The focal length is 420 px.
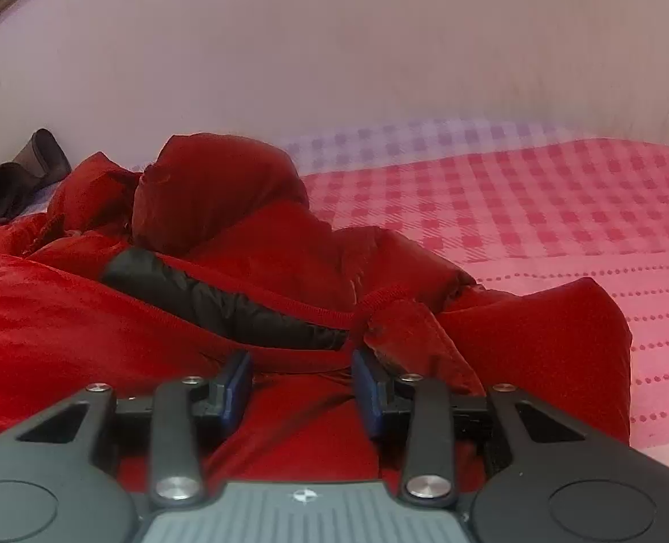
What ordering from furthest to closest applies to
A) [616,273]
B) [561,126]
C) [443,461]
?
[561,126], [616,273], [443,461]

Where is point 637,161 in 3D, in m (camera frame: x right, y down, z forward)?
(0.276, -0.093, 0.299)

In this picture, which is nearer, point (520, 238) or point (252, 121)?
point (520, 238)

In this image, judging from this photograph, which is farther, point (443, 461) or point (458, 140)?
point (458, 140)

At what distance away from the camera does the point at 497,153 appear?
0.354 meters

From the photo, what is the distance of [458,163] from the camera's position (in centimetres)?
35.8

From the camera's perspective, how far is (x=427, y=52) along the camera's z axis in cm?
34.7

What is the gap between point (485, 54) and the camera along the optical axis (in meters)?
0.333

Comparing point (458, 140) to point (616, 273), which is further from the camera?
point (458, 140)

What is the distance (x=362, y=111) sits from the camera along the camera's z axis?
1.307 ft

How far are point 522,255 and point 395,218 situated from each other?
0.340ft

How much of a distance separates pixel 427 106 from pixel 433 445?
0.370 meters

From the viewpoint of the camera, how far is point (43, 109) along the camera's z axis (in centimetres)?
50.5

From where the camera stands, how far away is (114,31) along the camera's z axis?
0.408 meters

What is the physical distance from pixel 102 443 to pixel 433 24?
39.4 centimetres

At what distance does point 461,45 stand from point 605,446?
36.9cm

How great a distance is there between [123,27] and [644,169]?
578 millimetres

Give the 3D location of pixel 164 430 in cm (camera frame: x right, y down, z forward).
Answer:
(-3.0, 2.9, 6.9)

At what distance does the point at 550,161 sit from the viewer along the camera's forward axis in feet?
1.064

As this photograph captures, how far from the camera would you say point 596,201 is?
0.271 metres

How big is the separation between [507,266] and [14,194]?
654mm

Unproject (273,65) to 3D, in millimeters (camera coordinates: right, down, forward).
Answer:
(-60, -211, 393)

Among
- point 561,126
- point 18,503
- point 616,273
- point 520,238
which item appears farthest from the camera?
point 561,126
